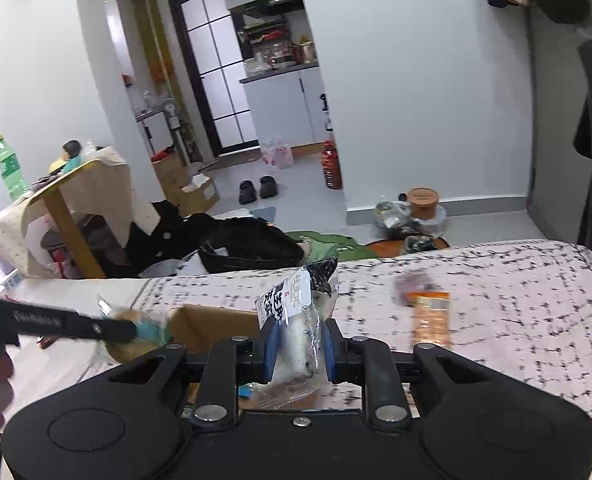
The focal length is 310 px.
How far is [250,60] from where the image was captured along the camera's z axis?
2.464 meters

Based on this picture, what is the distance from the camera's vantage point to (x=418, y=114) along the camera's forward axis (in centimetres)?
115.6

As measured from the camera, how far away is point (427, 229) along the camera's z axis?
121.2 centimetres

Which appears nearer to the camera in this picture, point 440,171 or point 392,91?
point 392,91

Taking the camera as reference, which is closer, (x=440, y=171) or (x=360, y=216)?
(x=440, y=171)

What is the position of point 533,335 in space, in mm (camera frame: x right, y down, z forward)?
(267, 106, 257)

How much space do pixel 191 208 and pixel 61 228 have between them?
1078mm

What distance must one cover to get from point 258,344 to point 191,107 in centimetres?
343.0

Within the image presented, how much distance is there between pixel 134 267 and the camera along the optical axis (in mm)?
1354

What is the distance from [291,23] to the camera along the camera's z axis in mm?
2366

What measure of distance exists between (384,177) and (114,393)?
1.412 m

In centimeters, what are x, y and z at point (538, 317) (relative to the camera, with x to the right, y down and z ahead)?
(28.7, 8.9, 27.1)

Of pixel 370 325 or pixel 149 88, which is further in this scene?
pixel 149 88

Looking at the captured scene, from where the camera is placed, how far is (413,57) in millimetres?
1020

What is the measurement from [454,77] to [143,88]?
2.872 meters

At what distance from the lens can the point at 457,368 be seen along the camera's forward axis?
72 millimetres

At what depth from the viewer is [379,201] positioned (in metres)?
1.417

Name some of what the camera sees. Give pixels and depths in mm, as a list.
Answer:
- box [211,323]: 324 mm
